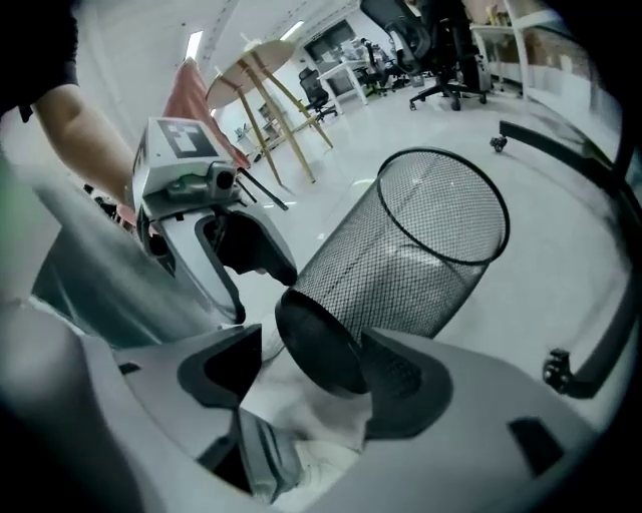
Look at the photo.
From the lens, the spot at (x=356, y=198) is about 52.4 cm away.
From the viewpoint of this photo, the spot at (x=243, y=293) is 59.8 cm away.
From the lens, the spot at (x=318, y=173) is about 84.7 cm away.
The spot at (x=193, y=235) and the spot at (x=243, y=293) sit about 57.5 cm from each other.
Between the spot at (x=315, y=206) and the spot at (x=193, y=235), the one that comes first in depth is the spot at (x=193, y=235).
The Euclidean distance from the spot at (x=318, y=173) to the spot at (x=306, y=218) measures 41.0 cm.
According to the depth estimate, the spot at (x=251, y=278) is 62.4 cm from the camera.
